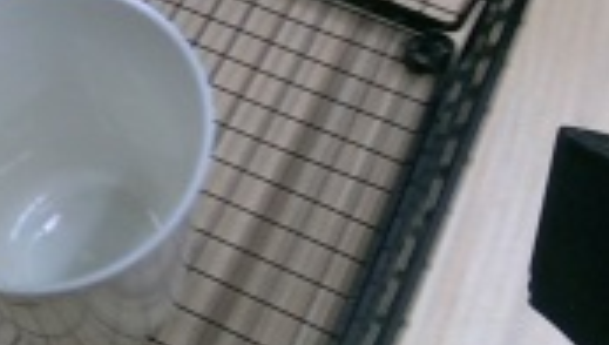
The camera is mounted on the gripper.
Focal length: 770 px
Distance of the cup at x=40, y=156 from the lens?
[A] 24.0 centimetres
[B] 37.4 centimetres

A

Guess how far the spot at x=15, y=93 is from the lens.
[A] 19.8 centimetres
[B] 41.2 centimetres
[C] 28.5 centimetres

A

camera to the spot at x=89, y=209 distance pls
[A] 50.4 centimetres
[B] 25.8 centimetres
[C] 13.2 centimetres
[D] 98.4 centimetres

B

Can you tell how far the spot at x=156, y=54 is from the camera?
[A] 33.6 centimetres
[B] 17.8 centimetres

B

